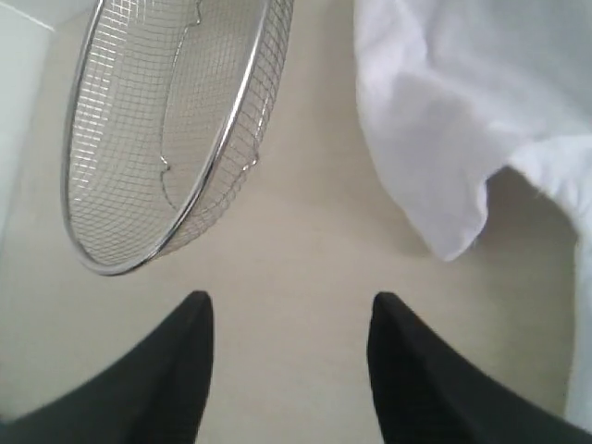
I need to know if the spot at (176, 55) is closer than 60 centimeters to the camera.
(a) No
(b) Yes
(b)
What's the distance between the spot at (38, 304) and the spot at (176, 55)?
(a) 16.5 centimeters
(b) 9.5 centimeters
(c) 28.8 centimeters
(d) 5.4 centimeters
(c)
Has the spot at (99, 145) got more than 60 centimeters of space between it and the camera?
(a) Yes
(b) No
(b)
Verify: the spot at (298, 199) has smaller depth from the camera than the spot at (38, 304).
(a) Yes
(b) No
(a)
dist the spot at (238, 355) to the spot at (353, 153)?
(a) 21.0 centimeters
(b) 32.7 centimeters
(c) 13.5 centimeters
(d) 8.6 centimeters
(c)
